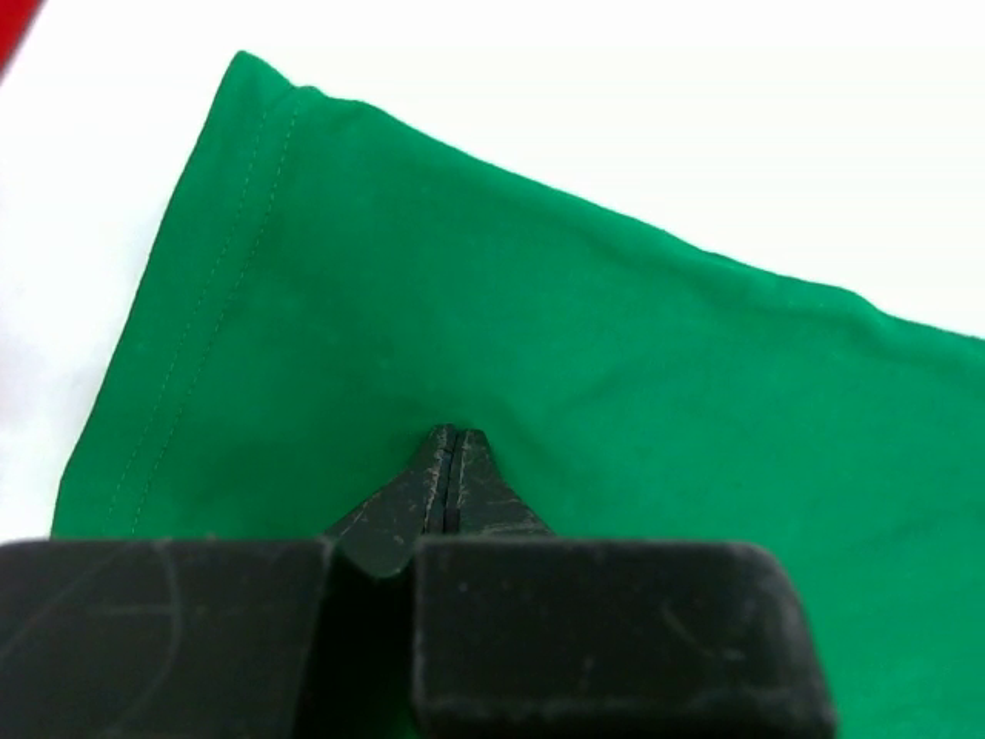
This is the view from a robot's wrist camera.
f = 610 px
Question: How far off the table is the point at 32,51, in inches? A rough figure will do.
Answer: 0 in.

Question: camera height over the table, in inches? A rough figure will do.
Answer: 6 in.

